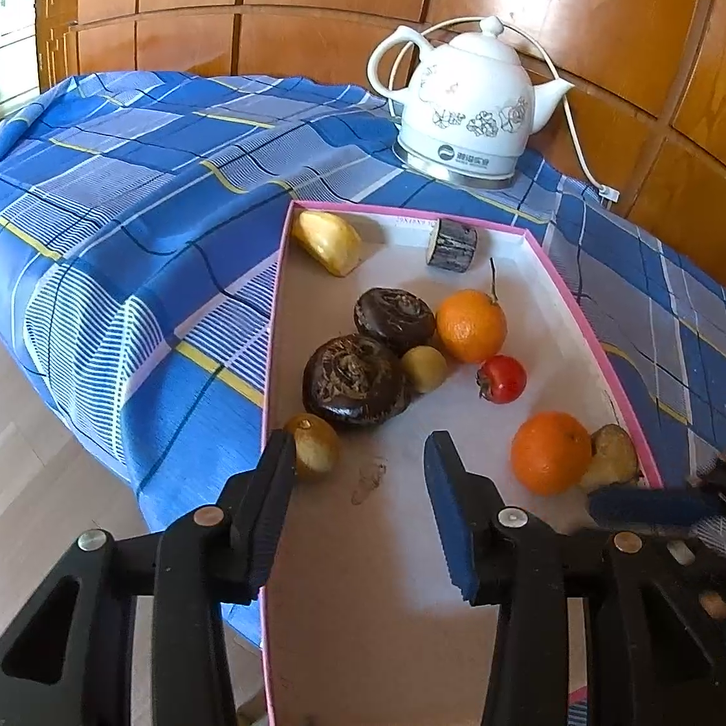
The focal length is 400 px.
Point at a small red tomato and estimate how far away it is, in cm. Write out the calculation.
Pixel: (503, 376)
Opposite edges: (501, 354), (501, 403)
Size in the image = 403 − 354 = 49 px
True size ≈ 2.5 cm
Distance from the camera = focal length × true size / size in the image = 400 × 2.5 / 49 = 20.4 cm
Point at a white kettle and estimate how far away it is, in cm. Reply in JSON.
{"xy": [470, 102], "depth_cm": 34.4}
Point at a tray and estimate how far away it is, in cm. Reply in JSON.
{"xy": [369, 633], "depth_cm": 12.2}
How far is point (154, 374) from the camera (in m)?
0.191
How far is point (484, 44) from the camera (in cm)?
32.7
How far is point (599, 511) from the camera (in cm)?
13.7
